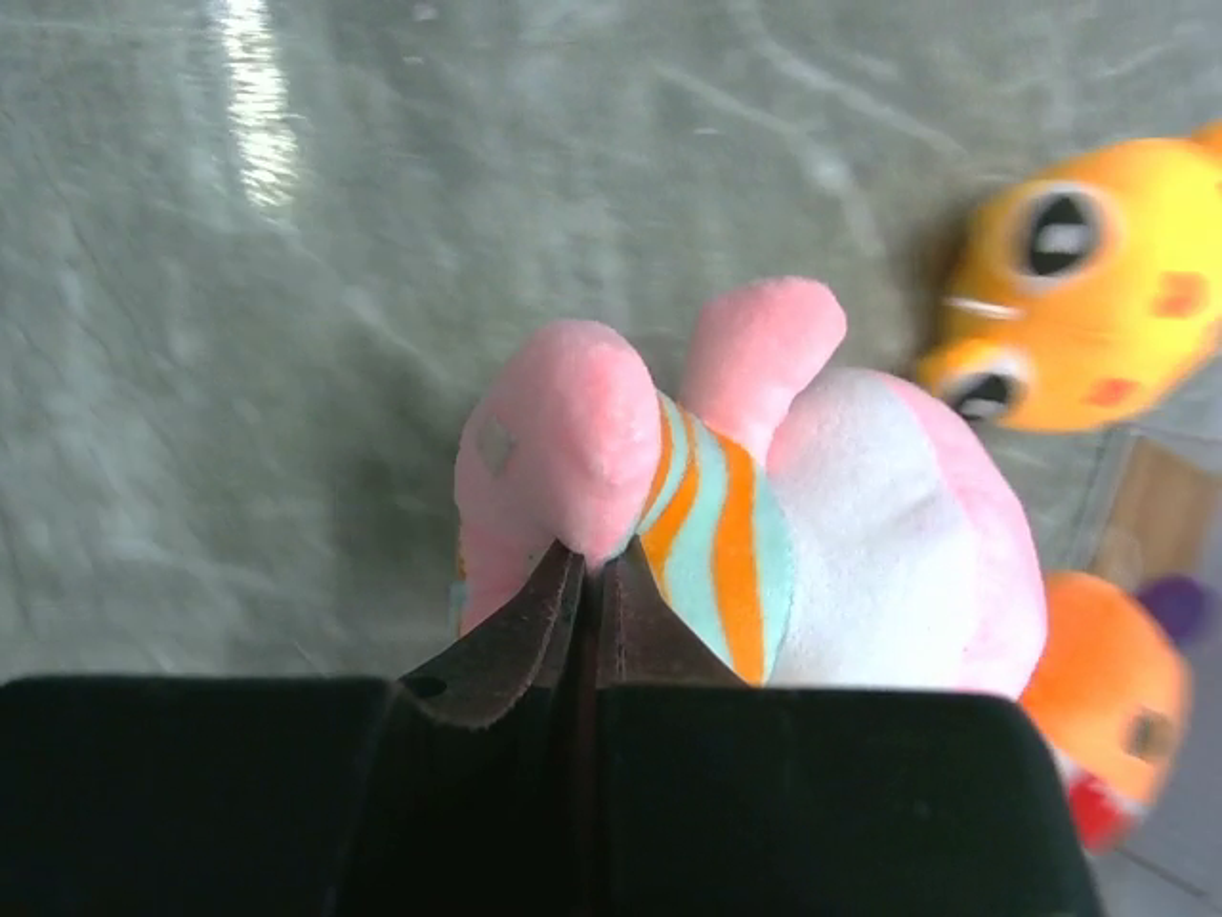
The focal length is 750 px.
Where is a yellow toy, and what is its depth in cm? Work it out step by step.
Location: (1083, 295)
Endpoints: (1070, 161), (1070, 430)
Span in the image = 430 - 161 = 269 px
Physical span ~ 10.1 cm
Depth = focal length * physical span / span in the image = 750 * 10.1 / 269 = 28.2 cm
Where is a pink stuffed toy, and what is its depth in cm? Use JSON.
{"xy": [833, 533], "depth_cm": 16.2}
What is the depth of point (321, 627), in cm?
19.2
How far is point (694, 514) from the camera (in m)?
0.15
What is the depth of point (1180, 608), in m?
0.32
